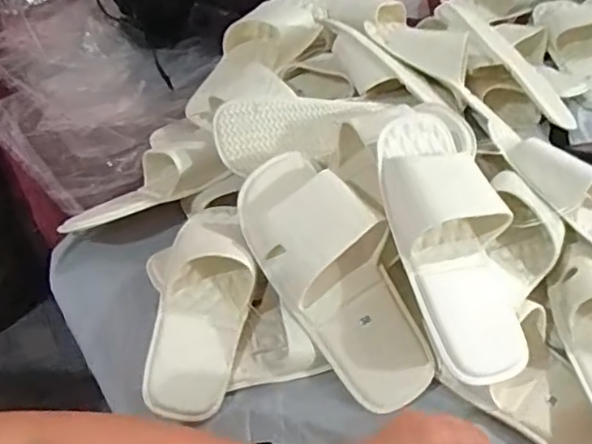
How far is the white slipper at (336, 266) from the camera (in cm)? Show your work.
Edges: (267, 161), (422, 393)
True size parallel to the image plane ≈ 27.2 cm
Size in the image = √((422 - 267)² + (393 - 161)²) = 279 px
Focal length ≈ 580 px
Depth = focal length · true size / size in the image = 580 · 27.2 / 279 = 56.5 cm
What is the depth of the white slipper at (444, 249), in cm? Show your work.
Edges: (408, 113), (509, 379)
True size parallel to the image plane ≈ 26.9 cm
Size in the image = √((509 - 408)² + (379 - 113)²) = 285 px
Depth = focal length · true size / size in the image = 580 · 26.9 / 285 = 54.7 cm
